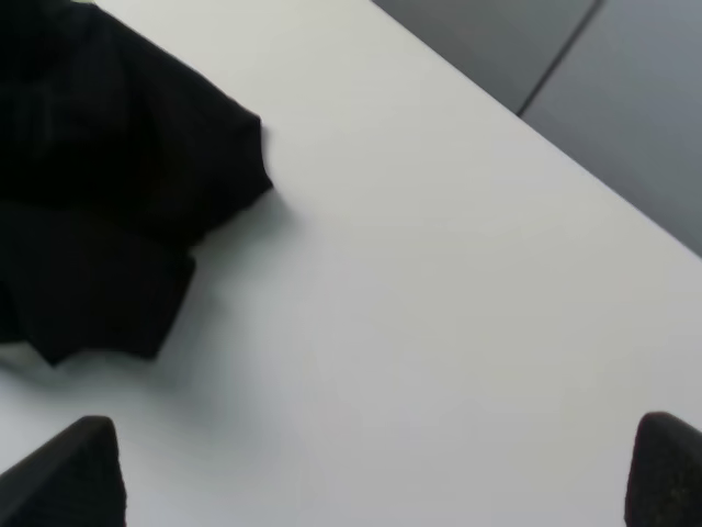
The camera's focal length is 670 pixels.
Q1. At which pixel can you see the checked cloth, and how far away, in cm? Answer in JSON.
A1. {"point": null, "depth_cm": null}

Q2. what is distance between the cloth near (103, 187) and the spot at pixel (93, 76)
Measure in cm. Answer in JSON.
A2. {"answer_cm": 6.0}

